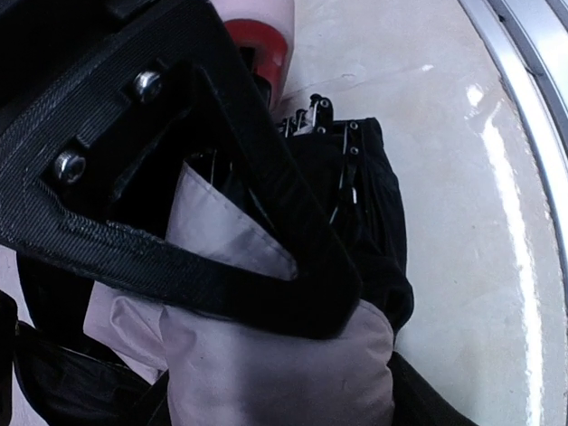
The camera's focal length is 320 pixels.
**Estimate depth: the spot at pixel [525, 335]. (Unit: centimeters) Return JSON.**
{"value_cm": 7.7}

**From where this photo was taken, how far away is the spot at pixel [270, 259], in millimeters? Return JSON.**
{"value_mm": 62}

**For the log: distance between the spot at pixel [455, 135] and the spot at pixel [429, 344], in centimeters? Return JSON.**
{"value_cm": 7.2}

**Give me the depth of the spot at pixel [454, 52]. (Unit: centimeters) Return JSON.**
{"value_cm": 10.2}

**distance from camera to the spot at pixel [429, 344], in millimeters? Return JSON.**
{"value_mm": 92}

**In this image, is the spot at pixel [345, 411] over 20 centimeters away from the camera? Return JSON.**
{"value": false}

